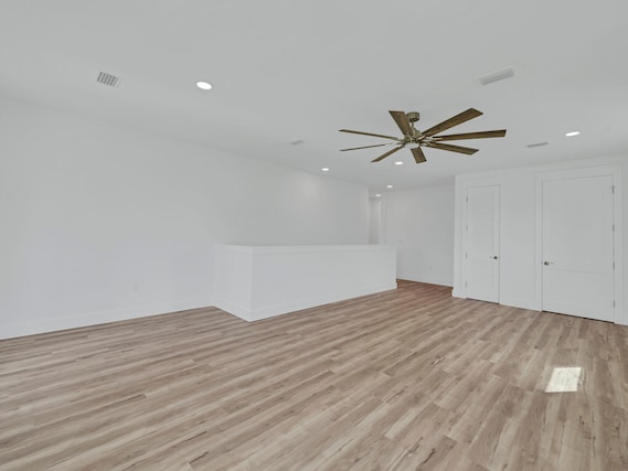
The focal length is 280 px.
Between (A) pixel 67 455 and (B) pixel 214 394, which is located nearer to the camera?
(A) pixel 67 455

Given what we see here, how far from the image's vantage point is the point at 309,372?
8.54 feet

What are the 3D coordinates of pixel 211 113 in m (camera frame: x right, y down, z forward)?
(-1.24, -1.49, 3.48)

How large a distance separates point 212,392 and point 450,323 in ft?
11.0

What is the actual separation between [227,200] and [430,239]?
5627 mm

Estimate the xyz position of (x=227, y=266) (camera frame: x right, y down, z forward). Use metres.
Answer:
(-1.40, 0.51, 4.69)

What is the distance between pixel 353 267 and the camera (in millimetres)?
5712

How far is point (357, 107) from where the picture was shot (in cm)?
308

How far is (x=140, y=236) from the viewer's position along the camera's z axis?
425cm

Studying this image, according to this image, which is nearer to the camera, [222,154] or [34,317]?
[34,317]

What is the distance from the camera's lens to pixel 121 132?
4.11 m

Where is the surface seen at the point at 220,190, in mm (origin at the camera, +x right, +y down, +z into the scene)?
(-1657, -805, 5078)

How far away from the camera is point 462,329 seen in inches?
150

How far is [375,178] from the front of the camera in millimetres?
6875

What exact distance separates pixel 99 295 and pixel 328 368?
3320 mm

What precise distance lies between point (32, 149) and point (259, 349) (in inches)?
144

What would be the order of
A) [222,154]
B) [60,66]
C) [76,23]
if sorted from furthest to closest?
[222,154], [60,66], [76,23]

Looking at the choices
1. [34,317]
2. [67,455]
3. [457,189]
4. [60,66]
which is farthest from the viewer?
[457,189]

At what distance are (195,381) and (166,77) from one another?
109 inches

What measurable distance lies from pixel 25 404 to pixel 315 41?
11.2ft

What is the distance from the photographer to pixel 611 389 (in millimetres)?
2300

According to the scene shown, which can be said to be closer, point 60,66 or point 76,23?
point 76,23

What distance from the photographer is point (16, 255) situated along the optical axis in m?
3.45
